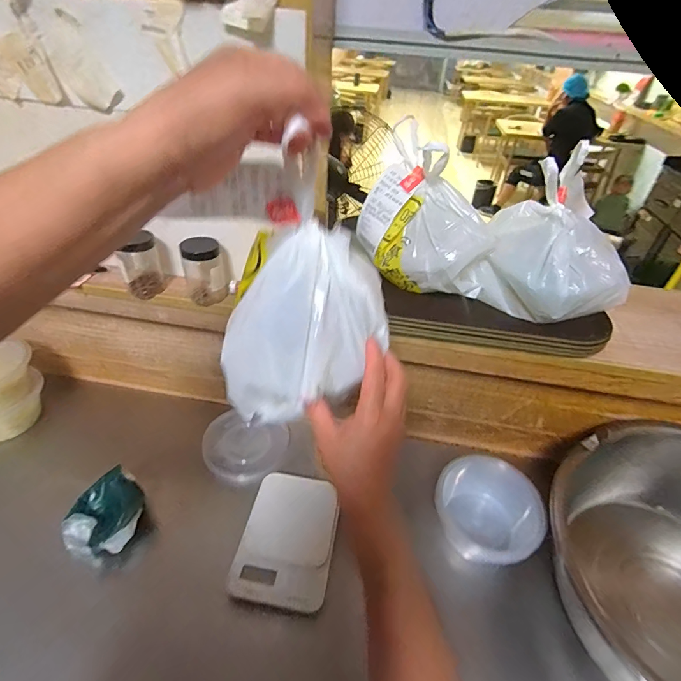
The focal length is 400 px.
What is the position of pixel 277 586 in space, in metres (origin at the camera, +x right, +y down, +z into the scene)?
(-0.094, 0.366, 0.588)

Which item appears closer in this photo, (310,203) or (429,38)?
(310,203)

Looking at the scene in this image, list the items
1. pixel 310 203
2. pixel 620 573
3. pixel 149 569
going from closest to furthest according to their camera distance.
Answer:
pixel 310 203 → pixel 149 569 → pixel 620 573

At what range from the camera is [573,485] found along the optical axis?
28.58 inches

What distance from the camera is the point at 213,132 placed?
0.216m

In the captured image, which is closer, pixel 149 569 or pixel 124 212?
pixel 124 212

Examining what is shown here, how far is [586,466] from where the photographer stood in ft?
2.381

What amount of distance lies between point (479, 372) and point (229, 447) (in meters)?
0.498

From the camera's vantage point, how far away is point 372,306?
381 mm

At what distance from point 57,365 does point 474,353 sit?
887mm

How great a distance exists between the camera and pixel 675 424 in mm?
676

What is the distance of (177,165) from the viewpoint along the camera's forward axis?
0.226 metres

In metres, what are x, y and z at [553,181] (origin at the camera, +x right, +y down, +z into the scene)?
(0.278, -0.207, 0.514)

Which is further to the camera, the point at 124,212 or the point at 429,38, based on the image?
the point at 429,38

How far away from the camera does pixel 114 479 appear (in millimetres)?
659

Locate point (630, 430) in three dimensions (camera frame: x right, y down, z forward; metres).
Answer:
(0.504, 0.156, 0.687)

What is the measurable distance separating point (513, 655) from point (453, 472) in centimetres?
31.7

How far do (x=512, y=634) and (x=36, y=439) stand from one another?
3.204 feet

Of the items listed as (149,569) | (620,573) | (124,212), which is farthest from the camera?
(620,573)

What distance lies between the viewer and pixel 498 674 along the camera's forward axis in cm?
67.3

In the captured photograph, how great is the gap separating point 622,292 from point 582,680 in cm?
56.9

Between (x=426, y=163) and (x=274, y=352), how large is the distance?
13.56 inches

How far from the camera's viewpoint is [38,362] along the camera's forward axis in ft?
2.862
